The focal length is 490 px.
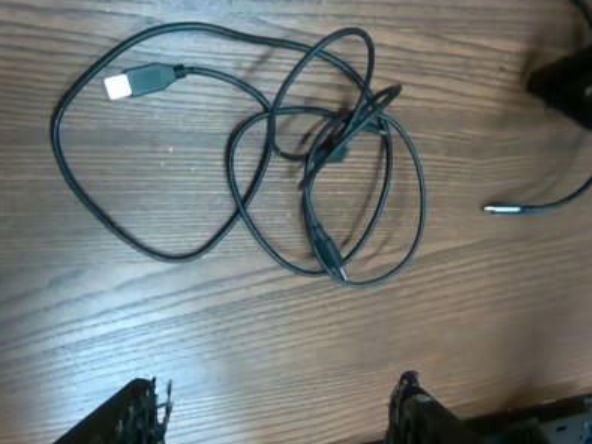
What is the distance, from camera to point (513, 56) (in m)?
0.386

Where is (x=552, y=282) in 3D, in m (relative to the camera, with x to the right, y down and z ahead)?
(0.254, 0.060, 0.486)

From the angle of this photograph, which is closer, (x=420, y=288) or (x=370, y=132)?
(x=370, y=132)

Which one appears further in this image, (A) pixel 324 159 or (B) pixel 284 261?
(B) pixel 284 261

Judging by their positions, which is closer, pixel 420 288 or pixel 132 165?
pixel 132 165

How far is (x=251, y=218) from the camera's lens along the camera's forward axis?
35.1 centimetres

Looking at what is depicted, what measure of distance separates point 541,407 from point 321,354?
297 millimetres

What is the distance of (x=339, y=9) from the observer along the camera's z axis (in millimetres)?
326

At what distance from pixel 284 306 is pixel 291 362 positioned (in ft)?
0.179

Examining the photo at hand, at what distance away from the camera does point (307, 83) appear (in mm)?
334

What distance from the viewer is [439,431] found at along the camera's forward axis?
73 mm

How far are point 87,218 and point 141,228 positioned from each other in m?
0.035

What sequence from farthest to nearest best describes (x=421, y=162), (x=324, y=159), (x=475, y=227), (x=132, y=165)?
(x=475, y=227)
(x=421, y=162)
(x=324, y=159)
(x=132, y=165)

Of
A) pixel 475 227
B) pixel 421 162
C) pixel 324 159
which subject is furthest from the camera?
pixel 475 227

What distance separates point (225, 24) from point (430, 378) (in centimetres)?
36.5

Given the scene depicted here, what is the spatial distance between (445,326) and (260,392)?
0.183 meters

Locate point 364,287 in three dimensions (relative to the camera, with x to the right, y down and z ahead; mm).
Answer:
(57, 55, 408)

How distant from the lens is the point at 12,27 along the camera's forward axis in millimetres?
264

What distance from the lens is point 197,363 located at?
1.227 feet

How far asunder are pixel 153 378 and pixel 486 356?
0.324 meters

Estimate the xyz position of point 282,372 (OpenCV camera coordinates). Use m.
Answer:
(-0.012, 0.127, 0.406)

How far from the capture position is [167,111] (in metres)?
0.307

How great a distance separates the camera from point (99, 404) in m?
0.355
